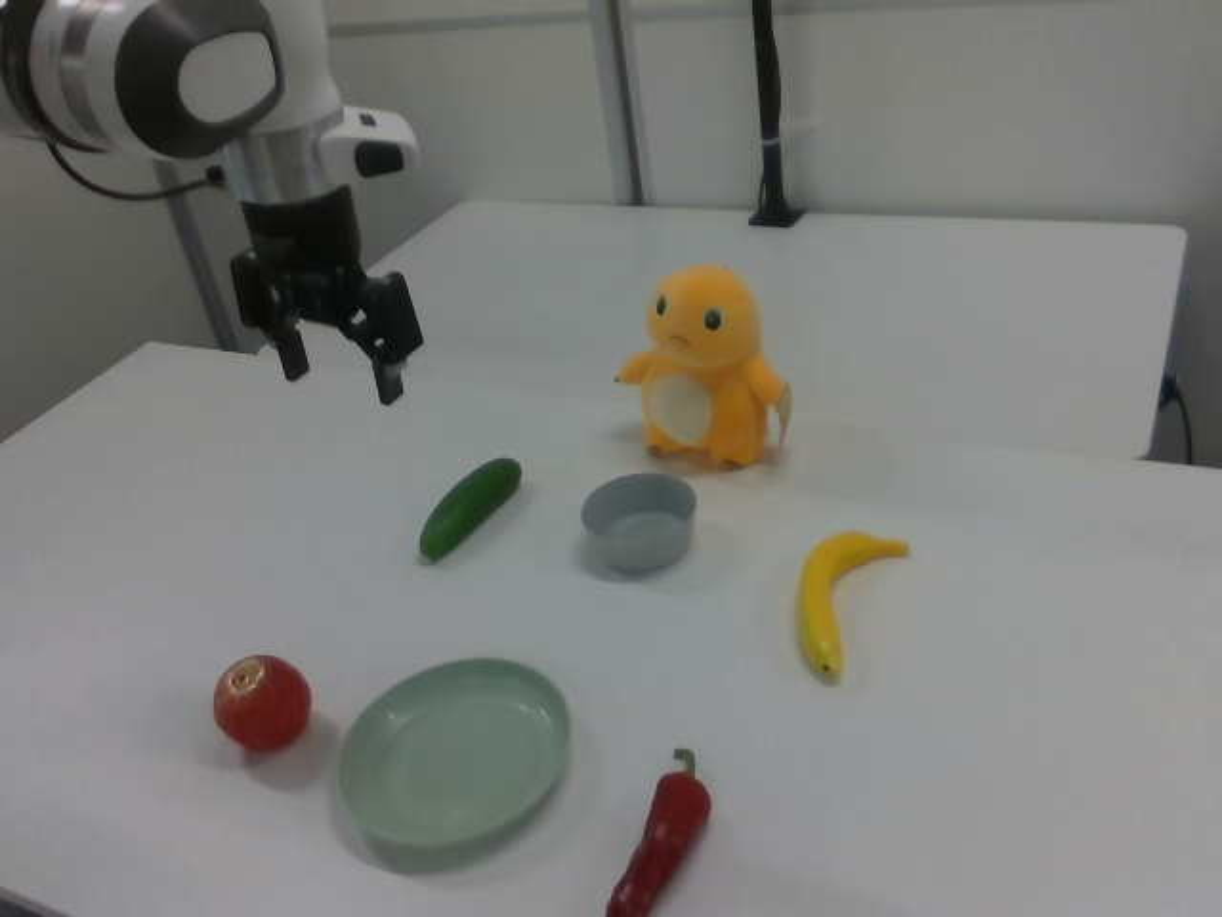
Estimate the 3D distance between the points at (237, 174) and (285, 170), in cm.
3.4
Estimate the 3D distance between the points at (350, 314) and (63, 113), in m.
0.235
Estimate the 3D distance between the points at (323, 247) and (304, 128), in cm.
8.5
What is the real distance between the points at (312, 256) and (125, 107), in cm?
17.9
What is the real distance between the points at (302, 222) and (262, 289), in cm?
11.9
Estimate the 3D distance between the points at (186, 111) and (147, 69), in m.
0.029
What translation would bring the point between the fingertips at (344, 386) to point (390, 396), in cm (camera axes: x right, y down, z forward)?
4.1, 0.9, -3.0
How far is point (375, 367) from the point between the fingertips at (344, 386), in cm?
5.8
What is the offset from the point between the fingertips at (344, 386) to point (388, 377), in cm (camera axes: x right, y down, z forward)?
4.2, -0.5, -4.0
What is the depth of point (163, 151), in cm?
66.7
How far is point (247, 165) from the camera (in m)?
0.753
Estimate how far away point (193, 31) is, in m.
0.646
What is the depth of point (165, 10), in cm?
64.1
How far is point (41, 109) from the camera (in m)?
0.676
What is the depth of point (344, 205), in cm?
80.3
